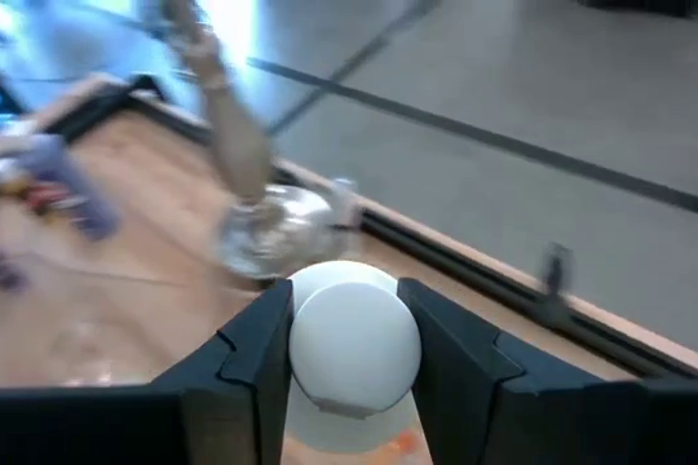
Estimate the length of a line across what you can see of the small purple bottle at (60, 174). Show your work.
Real size ≈ 15.0 cm
Opposite edges: (27, 138), (114, 233)
Apparent size = √((114 − 27)² + (233 − 138)²) = 129 px
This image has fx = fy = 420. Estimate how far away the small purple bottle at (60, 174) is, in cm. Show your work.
Depth = focal length × real size ÷ apparent size = 420 × 15.0 ÷ 129 = 48.8 cm
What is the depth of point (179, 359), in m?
0.42
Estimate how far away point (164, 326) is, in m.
0.44
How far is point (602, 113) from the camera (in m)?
1.72
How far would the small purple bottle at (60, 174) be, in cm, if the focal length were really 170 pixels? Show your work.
Depth = focal length × real size ÷ apparent size = 170 × 15.0 ÷ 129 = 19.8 cm
